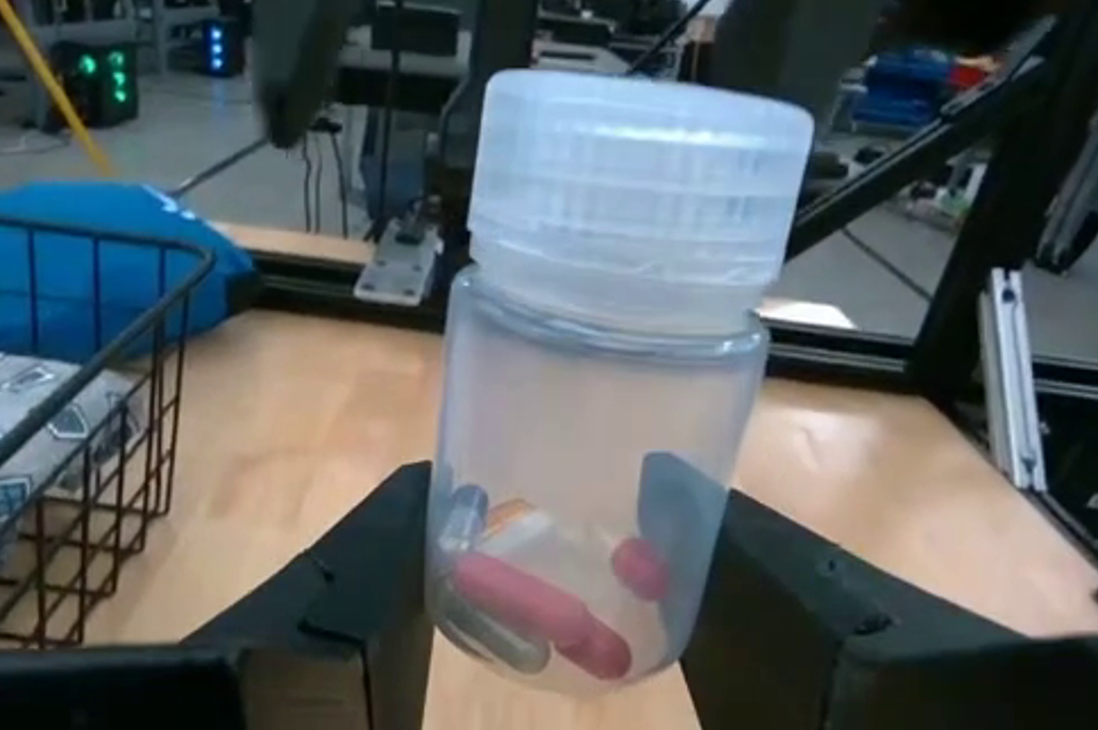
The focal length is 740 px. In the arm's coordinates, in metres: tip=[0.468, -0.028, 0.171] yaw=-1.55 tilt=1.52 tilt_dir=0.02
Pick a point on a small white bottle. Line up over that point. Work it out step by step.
Small white bottle: pixel (638, 171)
Spot straight below the gripper: below the picture
Gap right in the picture ≈ -0.003 m
Gap up in the picture ≈ -0.030 m (measured parallel to the ground, though from here the point appears above the landing spot)
Picture right, in the arm's axes = (cos(yaw), sin(yaw)) = (cos(-1.55), sin(-1.55)) = (0.021, -1.000)
Picture up, in the arm's axes = (-sin(yaw), cos(yaw)) = (1.000, 0.021)
Move = gap right · picture right + gap up · picture up = -0.003 · (0.021, -1.000) + (-0.030) · (1.000, 0.021) = (-0.030, 0.002) m
New position = tip + move = (0.468, -0.028) + (-0.030, 0.002) = (0.438, -0.026) m
Length of the move = √((-0.030)² + 0.002²) = 0.030 m
Lined up to begin with (within 0.02 m)? 0.030 ≥ 0.02, so no
